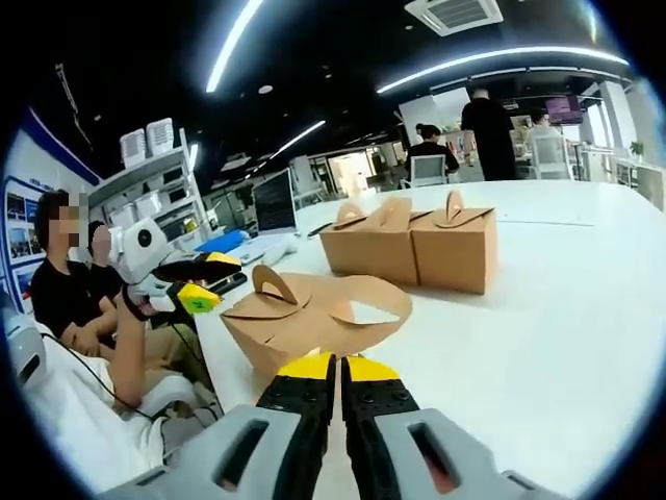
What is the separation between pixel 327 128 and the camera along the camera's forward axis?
194.64 inches

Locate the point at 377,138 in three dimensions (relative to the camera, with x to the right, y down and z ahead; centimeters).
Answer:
(101.4, -295.2, 506.5)

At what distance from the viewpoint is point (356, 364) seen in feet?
0.310

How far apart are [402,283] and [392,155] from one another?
18.455ft

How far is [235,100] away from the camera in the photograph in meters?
2.584

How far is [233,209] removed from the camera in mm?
5394

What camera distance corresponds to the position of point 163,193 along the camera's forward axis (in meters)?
2.500

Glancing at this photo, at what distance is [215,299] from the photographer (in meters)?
0.184

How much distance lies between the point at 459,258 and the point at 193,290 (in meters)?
0.293

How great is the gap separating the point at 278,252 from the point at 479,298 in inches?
20.40

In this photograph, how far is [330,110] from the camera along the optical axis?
4.128 m

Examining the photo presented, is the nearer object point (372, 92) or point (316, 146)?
point (372, 92)

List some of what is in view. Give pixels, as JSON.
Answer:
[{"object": "white table", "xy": [562, 313]}]

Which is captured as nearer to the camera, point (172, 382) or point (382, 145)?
point (172, 382)

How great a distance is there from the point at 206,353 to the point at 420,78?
5141 mm

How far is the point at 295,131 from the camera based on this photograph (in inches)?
183.17

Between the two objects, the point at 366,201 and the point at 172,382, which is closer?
the point at 172,382

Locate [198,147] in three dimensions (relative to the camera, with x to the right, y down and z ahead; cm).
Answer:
(-284.2, -212.7, 341.1)
